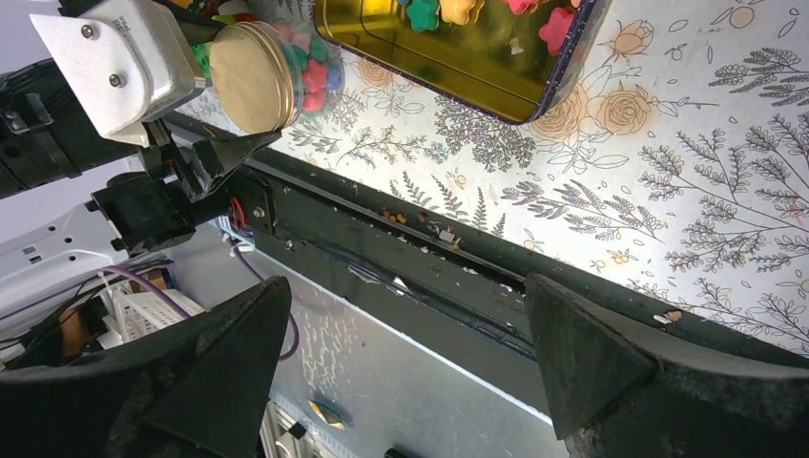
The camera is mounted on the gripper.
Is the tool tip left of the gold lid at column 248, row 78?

No.

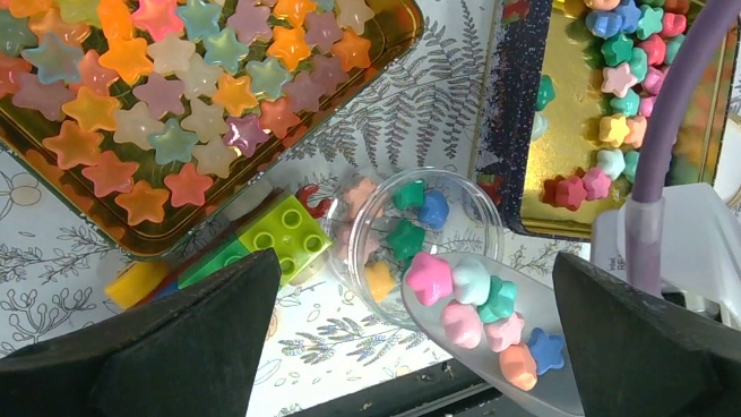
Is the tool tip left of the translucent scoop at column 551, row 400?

Yes.

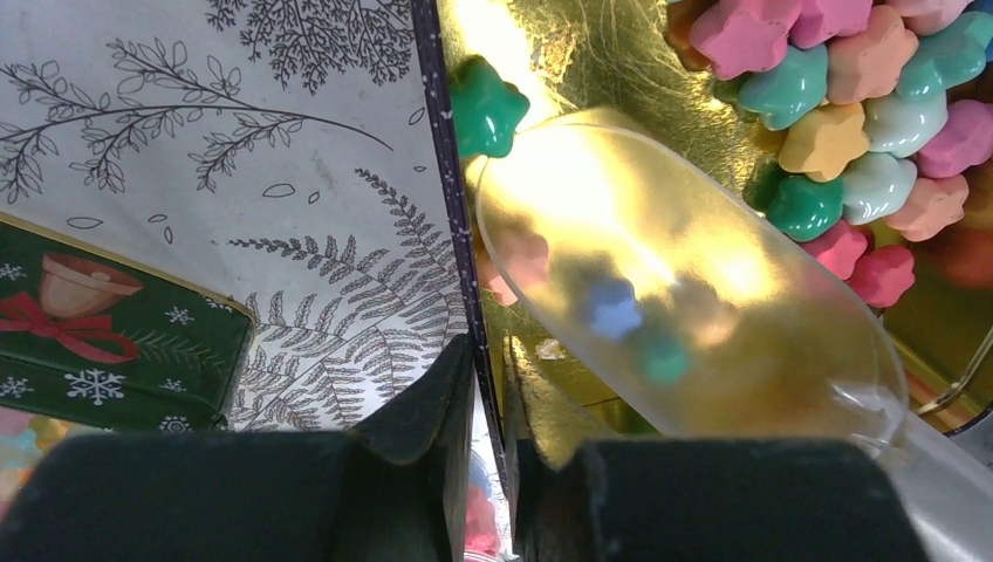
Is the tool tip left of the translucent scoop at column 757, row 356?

Yes.

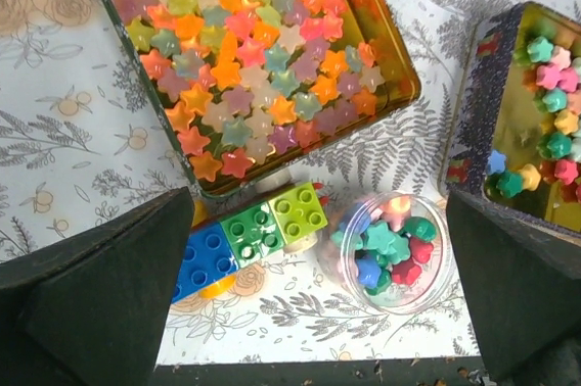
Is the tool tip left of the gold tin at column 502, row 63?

Yes.

